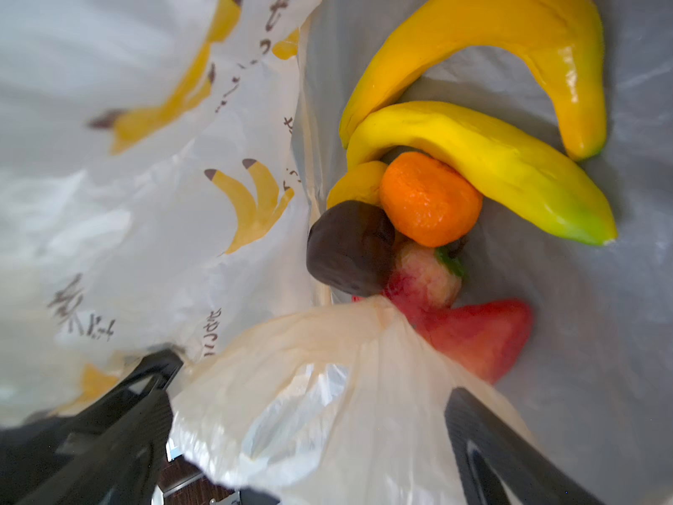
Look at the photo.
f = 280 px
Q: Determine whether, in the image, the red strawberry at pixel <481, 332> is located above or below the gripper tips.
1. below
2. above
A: 2
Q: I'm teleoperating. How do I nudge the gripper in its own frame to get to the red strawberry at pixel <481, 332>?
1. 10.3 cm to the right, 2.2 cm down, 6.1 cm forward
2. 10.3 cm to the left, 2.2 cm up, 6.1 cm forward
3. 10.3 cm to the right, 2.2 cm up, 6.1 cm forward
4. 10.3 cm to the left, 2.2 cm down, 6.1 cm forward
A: 1
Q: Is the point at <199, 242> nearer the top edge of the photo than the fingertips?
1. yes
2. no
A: 1
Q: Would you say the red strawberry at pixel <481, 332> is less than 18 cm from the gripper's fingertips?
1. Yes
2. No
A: 1
